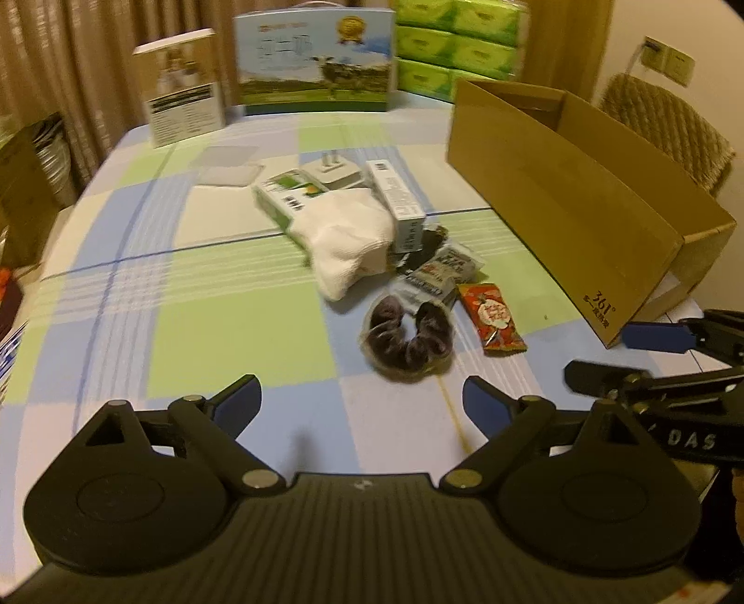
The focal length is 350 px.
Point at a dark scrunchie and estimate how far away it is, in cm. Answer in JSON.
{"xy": [430, 344], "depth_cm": 21.9}
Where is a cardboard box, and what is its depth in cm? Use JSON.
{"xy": [621, 227], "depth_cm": 20.9}
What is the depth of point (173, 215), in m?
0.355
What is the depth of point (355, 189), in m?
0.304
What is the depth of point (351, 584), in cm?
3.6
